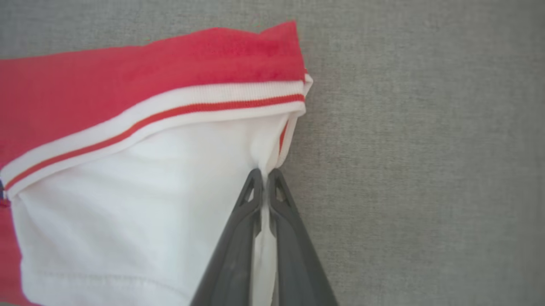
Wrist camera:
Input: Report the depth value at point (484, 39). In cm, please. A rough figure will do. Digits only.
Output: 12
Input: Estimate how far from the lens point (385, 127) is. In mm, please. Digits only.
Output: 117
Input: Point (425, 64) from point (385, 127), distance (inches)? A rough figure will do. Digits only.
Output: 2
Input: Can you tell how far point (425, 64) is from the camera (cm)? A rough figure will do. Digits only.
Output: 12
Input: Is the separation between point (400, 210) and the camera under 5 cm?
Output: no
